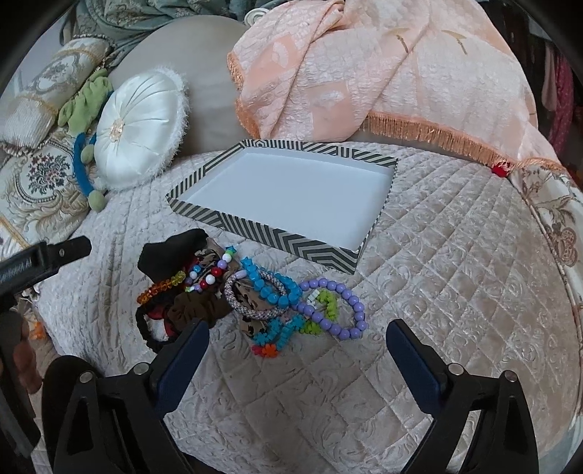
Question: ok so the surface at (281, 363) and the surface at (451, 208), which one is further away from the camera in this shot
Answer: surface at (451, 208)

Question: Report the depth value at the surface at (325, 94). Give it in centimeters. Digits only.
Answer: 39.0

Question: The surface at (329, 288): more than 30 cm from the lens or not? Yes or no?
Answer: no

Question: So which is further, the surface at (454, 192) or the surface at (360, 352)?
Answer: surface at (454, 192)

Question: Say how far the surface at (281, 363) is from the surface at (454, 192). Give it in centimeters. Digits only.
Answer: 37.4

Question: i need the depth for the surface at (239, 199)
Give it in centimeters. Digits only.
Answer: 34.2

